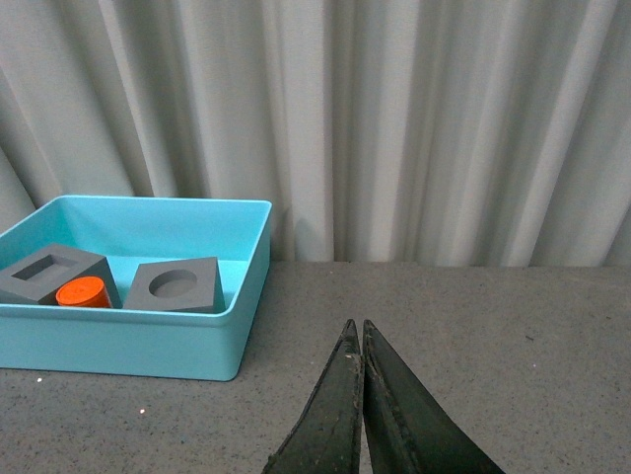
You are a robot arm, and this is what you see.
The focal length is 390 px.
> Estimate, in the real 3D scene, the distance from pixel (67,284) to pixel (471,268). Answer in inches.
20.9
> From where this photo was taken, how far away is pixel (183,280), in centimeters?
44.6
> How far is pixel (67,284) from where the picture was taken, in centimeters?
41.8
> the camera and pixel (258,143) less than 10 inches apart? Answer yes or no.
no
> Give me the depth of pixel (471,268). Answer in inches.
23.3
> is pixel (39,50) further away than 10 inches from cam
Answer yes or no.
yes
